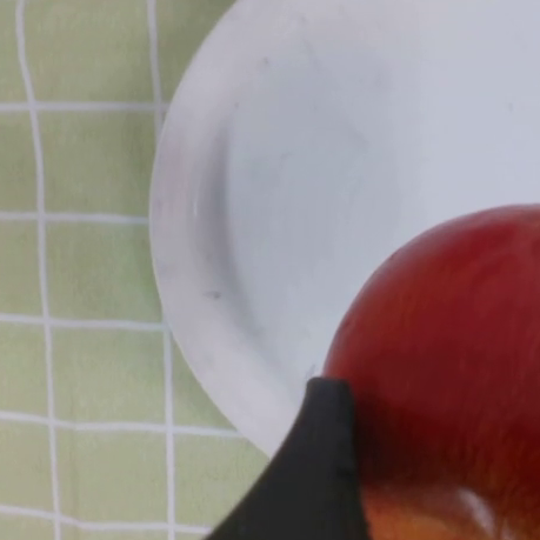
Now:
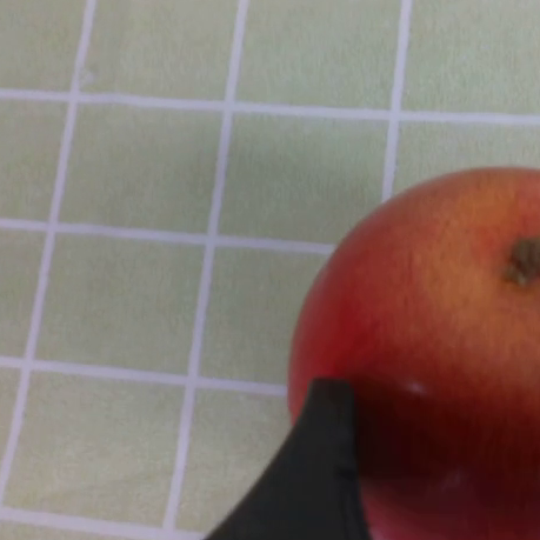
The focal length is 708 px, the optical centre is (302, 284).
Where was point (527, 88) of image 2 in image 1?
out of view
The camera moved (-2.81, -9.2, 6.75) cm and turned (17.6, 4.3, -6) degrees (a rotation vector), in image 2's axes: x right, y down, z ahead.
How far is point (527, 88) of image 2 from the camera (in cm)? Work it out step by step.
Match in image 1: out of view, so can't triangulate
Depth by eye ≈ 20.6 cm
